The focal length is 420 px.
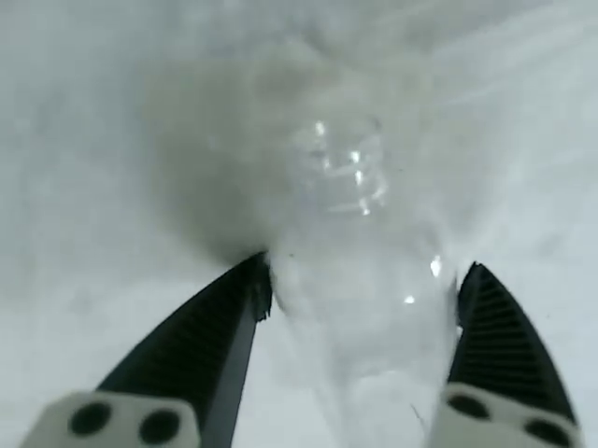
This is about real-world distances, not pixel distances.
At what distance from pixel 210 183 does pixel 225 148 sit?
1.2 centimetres

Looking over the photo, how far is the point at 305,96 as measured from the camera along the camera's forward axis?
116 mm

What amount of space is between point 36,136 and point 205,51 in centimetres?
4.9

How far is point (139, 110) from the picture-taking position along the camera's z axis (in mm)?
111

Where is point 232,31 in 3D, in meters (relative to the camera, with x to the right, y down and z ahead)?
(-0.019, -0.048, 0.105)

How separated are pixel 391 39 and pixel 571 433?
0.10 m

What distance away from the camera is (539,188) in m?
0.14

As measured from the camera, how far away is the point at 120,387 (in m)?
0.08

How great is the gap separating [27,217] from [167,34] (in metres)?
0.07

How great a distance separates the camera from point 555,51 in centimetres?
12.2

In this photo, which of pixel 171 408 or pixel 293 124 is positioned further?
pixel 293 124

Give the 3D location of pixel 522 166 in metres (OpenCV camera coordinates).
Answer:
(0.070, -0.019, 0.138)

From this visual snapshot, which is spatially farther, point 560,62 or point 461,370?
point 560,62

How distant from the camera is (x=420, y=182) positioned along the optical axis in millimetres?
135

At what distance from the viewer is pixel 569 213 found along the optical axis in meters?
0.15

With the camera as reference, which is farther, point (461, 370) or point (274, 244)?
point (274, 244)

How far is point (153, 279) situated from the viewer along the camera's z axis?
137 millimetres

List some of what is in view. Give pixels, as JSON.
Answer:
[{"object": "uncapped bottle", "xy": [360, 253]}]
